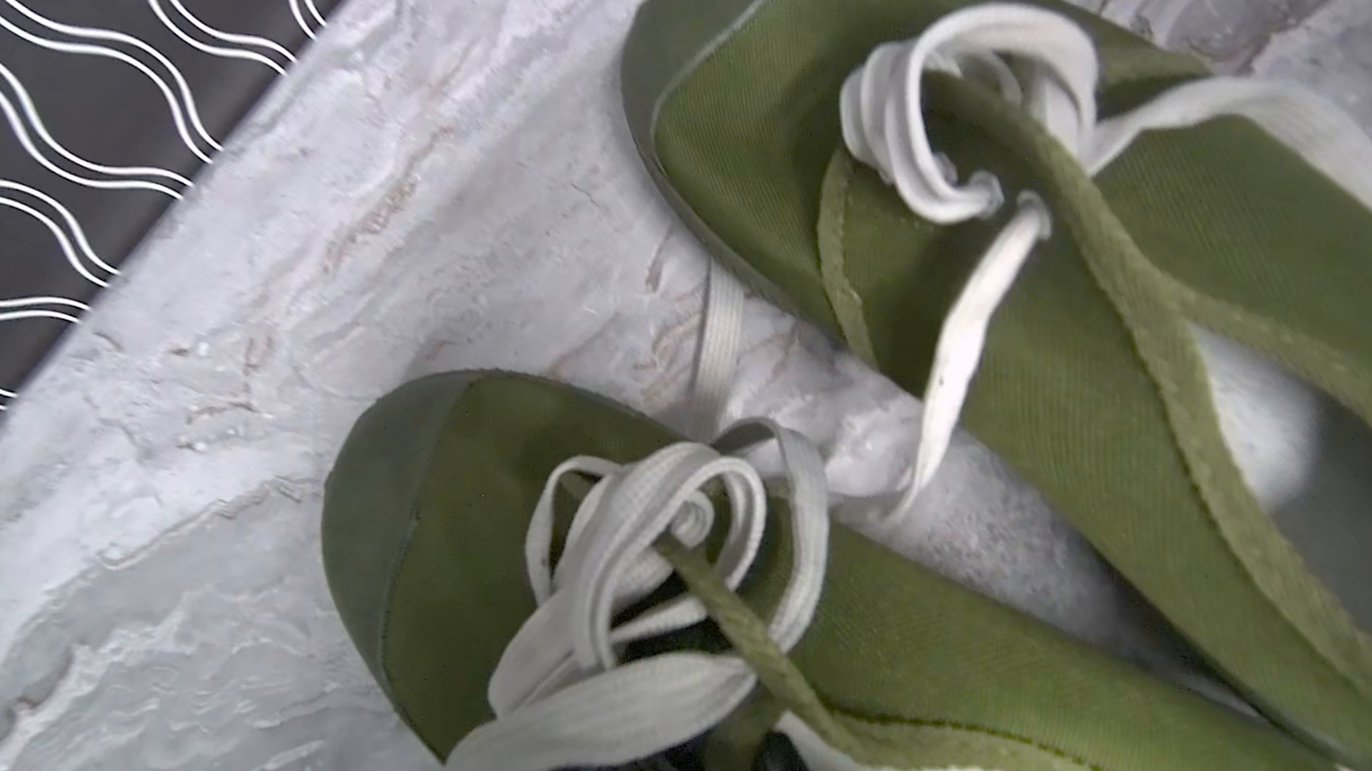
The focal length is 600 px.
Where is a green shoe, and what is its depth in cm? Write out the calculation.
Position in the image: (1218, 264)
Opposite edges: (1047, 497), (1288, 90)
Apparent size = √((1288 - 1047)² + (497 - 90)²) = 473 px
True size ≈ 9.0 cm
Depth = focal length × true size / apparent size = 600 × 9.0 / 473 = 11.4 cm
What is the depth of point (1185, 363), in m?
0.093
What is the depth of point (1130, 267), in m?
0.093
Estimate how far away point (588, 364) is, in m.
0.199
